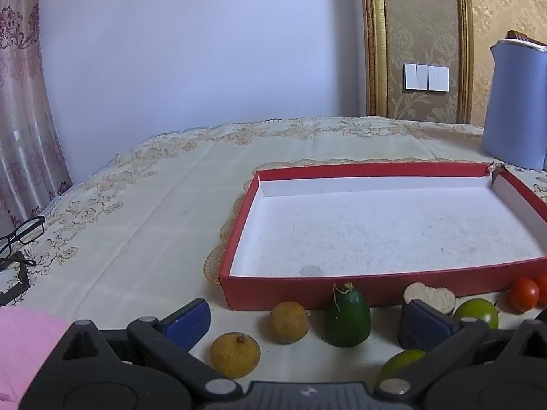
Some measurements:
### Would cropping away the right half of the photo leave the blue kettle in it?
no

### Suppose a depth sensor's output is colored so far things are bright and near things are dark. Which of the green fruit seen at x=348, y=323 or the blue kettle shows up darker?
the green fruit

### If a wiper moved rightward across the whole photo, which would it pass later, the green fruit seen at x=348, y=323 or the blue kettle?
the blue kettle

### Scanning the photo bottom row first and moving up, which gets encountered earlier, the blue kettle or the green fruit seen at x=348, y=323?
the green fruit

